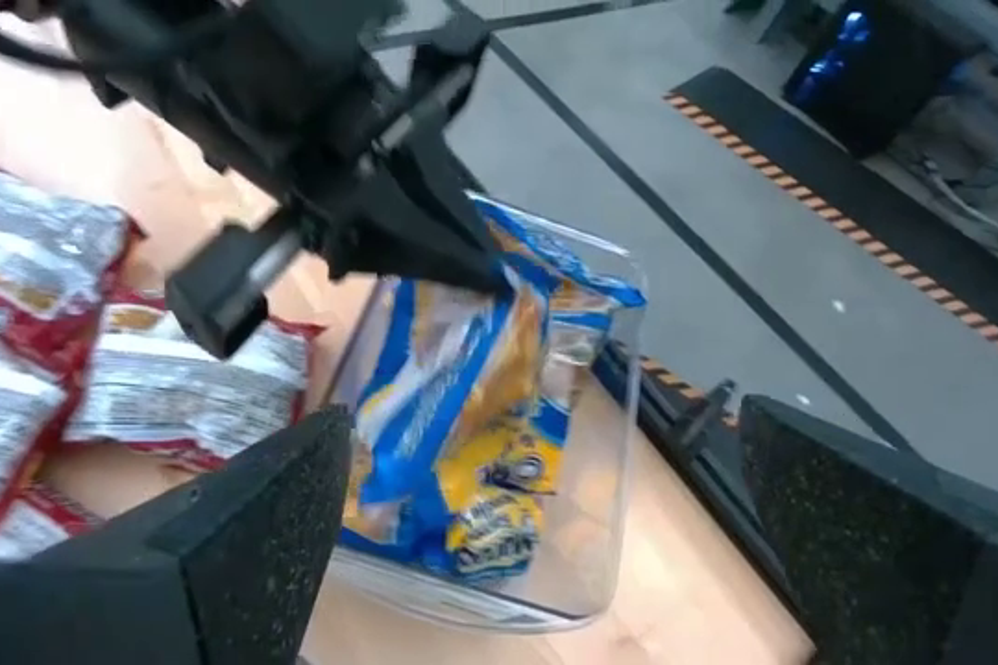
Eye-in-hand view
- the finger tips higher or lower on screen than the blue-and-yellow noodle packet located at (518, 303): lower
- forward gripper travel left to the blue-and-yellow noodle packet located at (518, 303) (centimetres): 14.1
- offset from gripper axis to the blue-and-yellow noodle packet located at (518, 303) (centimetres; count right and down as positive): (0.1, 2.1)
